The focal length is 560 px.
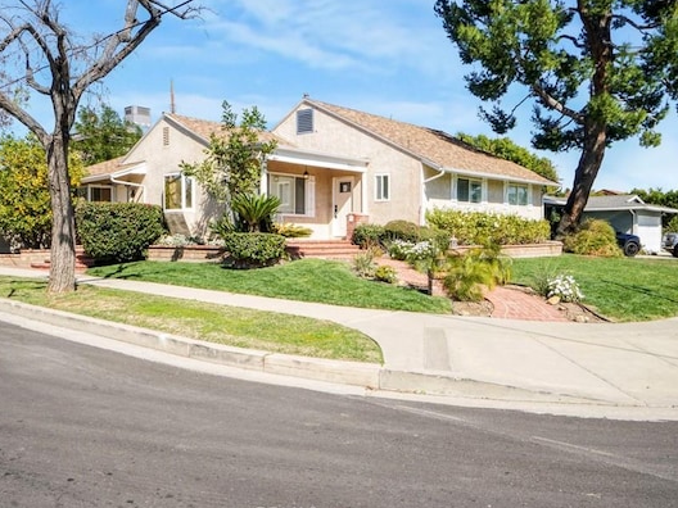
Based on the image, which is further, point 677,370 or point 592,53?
point 592,53

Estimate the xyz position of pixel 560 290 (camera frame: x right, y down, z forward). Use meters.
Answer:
(4.45, 0.74, 11.43)

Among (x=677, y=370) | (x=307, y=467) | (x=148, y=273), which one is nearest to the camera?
(x=307, y=467)

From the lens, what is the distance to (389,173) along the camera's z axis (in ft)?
71.3

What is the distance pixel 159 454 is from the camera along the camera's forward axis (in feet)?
13.4

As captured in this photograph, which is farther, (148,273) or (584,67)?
(584,67)

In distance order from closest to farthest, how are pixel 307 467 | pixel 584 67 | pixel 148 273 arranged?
pixel 307 467 < pixel 148 273 < pixel 584 67

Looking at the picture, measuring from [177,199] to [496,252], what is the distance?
12.6 meters

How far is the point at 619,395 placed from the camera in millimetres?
6002

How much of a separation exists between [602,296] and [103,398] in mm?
10410

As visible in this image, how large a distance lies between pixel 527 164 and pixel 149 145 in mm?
34420

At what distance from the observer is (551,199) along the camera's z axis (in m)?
35.3

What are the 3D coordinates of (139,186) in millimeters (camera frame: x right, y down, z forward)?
(-7868, -2657, 21794)

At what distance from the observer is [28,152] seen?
19.4 meters

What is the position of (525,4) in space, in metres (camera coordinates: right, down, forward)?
(7.24, -9.69, 21.95)

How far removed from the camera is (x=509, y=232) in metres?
22.0

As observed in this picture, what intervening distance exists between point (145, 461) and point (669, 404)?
516 centimetres

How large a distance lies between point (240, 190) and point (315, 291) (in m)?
6.12

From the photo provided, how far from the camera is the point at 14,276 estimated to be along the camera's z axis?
15.0 metres

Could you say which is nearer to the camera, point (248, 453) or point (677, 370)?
point (248, 453)

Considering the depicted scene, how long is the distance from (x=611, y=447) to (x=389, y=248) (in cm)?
1316

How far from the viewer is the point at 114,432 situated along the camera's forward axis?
14.8ft

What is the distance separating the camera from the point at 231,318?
350 inches
